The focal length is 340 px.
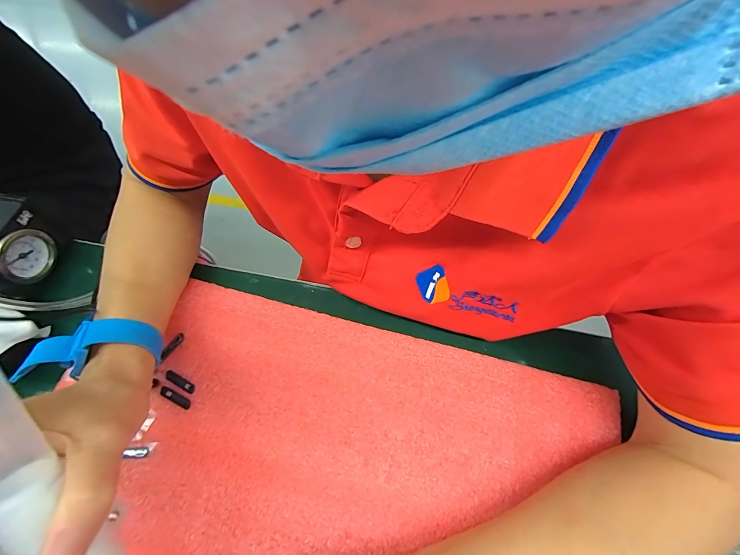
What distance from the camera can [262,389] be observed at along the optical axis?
258 mm

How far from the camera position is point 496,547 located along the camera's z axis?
177 mm

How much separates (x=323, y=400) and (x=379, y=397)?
0.042m

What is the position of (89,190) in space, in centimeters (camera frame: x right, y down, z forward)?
(-59.2, -18.4, 71.5)

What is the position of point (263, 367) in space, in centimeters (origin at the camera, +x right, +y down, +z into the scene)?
(-8.3, 7.0, 26.5)

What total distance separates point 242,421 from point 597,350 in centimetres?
28.7

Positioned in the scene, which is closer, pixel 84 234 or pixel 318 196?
pixel 318 196

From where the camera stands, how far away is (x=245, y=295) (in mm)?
293

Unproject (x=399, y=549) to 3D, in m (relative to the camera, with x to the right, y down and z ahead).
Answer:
(0.018, 0.171, 0.213)

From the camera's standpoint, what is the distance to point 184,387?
25.7cm

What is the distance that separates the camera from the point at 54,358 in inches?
8.04

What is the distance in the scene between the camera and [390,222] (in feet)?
0.613

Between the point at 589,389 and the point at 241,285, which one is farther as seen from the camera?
the point at 241,285

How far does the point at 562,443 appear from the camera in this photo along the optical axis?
24.2 cm

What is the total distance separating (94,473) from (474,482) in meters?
0.213

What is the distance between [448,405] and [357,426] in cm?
6.9

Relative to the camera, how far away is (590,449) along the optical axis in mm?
241

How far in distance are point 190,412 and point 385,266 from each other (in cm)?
17.9

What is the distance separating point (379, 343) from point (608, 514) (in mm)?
168

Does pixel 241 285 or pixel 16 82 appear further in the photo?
pixel 16 82

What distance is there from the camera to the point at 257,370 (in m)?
0.264

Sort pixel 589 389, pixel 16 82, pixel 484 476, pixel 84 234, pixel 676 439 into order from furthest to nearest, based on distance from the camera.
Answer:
1. pixel 84 234
2. pixel 16 82
3. pixel 589 389
4. pixel 484 476
5. pixel 676 439

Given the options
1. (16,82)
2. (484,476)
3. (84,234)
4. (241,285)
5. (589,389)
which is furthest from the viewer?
(84,234)
